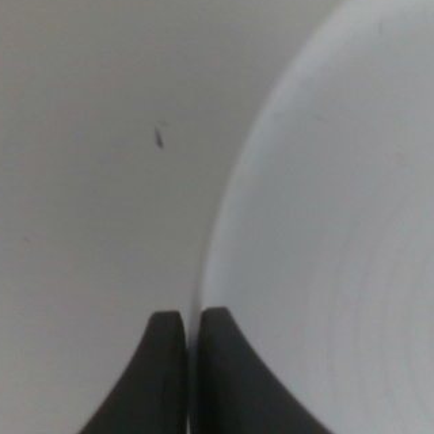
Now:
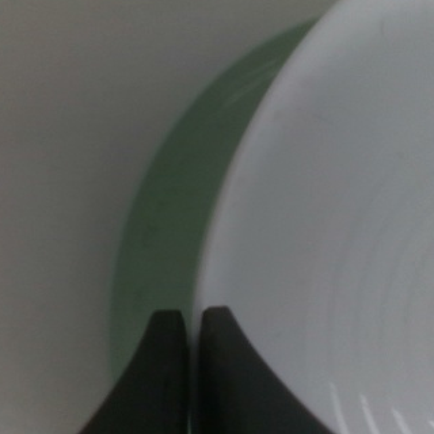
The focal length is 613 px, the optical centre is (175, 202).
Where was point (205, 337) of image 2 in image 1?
on the gripper
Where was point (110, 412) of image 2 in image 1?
on the gripper
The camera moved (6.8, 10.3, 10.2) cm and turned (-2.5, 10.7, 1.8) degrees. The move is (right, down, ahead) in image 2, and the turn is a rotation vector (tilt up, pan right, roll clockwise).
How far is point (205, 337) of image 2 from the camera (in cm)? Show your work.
Same point in image 1: it moves with the camera, so can't triangulate
Depth by eye ≈ 10.4 cm
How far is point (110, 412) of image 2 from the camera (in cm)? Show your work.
Same point in image 1: it moves with the camera, so can't triangulate
Depth by eye ≈ 8.2 cm
